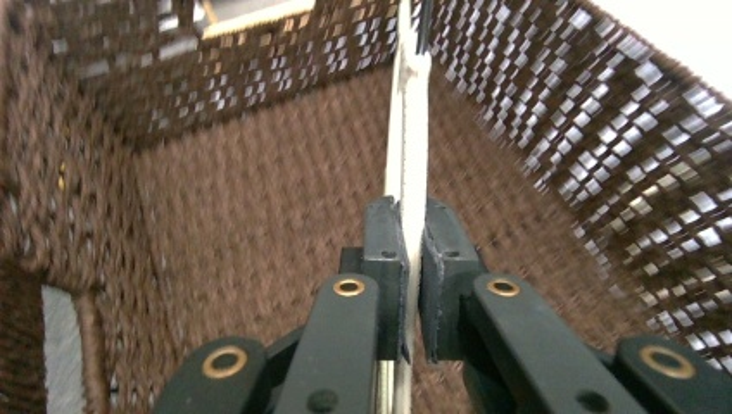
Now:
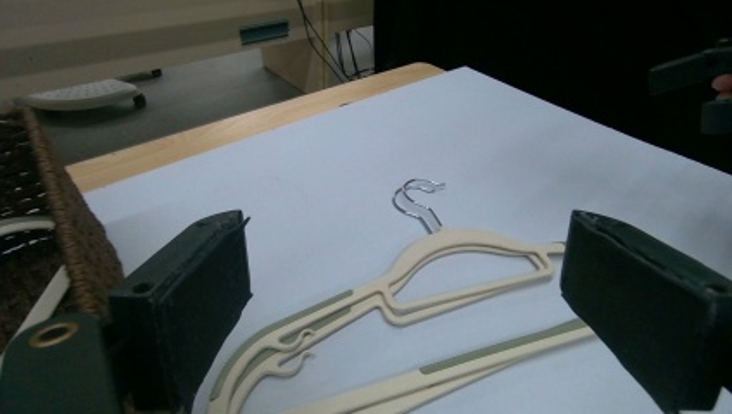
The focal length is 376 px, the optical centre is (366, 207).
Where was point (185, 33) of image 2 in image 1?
out of view
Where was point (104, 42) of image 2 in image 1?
out of view
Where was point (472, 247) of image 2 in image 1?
out of view
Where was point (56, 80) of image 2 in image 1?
out of view
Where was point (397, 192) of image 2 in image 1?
out of view
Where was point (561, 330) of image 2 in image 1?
out of view
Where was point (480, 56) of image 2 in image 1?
out of view
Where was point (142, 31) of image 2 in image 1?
out of view
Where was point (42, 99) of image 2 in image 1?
out of view
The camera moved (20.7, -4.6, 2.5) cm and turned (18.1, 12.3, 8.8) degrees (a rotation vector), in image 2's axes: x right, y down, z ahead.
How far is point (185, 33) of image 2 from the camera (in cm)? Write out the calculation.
Same point in image 1: out of view, so can't triangulate
Estimated depth ≈ 131.1 cm
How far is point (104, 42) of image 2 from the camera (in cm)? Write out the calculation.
Same point in image 1: out of view, so can't triangulate
Estimated depth ≈ 117.3 cm
